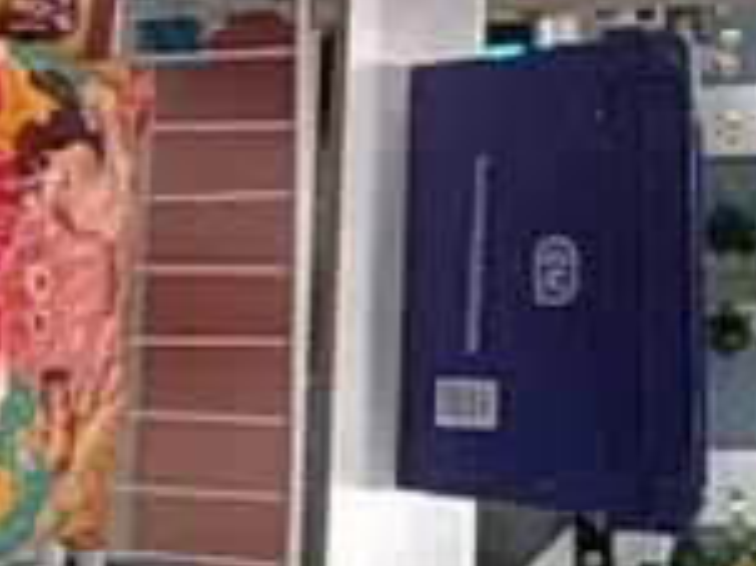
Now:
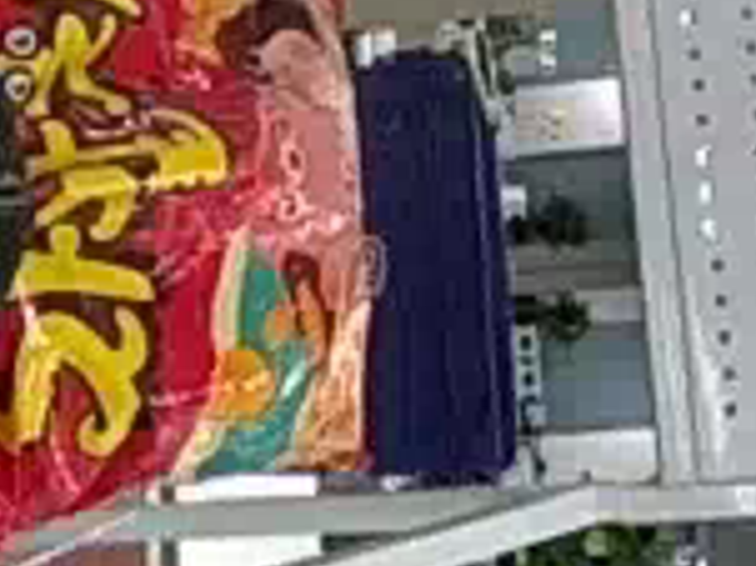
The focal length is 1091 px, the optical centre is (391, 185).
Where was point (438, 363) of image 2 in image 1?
[630, 388]
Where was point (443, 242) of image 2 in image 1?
[645, 250]
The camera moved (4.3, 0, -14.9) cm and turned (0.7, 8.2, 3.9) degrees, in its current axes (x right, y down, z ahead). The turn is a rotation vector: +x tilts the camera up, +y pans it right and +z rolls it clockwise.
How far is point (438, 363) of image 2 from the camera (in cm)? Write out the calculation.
Same point in image 1: (630, 388)
Lens distortion: small
Corrected for the turn = (630, 388) rotated by (-0.7, -8.2, -3.9) degrees = (484, 386)
Shift in x = 484 − 438 = 46 px
Pixels from centre = 484 − 391 = 93 px
Depth = (focal length × move right − pixels from centre × move ahead) / shift = (1091 × 4.3 − 93 × (-14.9)) / 46 = (4691.3 − (-1385.7)) / 46 = 6077 / 46 = 132.1 cm
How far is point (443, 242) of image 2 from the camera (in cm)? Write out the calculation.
Same point in image 1: (645, 250)
Lens distortion: small
Corrected for the turn = (645, 250) rotated by (-0.7, -8.2, -3.9) degrees = (489, 250)
Shift in x = 489 − 443 = 46 px
Pixels from centre = 489 − 391 = 98 px
Depth = (focal length × move right − pixels from centre × move ahead) / shift = (1091 × 4.3 − 98 × (-14.9)) / 46 = (4691.3 − (-1460.2)) / 46 = 6151.5 / 46 = 133.7 cm
